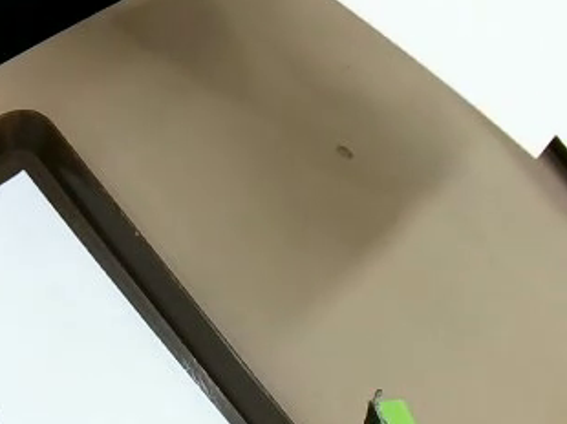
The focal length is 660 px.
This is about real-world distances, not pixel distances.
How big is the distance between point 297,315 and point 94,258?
0.165 m

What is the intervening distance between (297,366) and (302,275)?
0.248ft

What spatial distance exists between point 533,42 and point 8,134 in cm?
37.9

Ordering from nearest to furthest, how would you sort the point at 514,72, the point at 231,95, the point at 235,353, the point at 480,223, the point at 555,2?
the point at 514,72 < the point at 555,2 < the point at 235,353 < the point at 231,95 < the point at 480,223

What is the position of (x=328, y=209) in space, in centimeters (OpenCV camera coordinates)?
(3.9, -0.2, 56.7)

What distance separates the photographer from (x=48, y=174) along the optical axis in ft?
1.589

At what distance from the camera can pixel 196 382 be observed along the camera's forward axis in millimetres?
463

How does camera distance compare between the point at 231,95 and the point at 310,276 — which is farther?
the point at 231,95

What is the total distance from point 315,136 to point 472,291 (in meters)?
0.202

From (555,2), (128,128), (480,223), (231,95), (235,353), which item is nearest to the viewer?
(555,2)

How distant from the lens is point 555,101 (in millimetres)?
356

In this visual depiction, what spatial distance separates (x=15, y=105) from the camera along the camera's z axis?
50.3 centimetres

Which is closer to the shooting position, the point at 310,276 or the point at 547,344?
the point at 310,276

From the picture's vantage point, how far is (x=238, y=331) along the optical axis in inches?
19.50

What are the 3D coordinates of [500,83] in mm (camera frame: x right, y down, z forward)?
(125, -72, 360)

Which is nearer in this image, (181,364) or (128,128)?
(181,364)

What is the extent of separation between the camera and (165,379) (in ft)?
1.499

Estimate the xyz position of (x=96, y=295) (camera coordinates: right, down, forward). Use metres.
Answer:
(-0.135, 0.061, 0.463)

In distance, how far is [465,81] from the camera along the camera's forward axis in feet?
1.171

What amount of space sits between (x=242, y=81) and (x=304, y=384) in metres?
0.273

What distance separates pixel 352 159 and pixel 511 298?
20.1 cm

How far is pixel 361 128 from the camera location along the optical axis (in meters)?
0.616

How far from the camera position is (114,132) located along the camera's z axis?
525mm
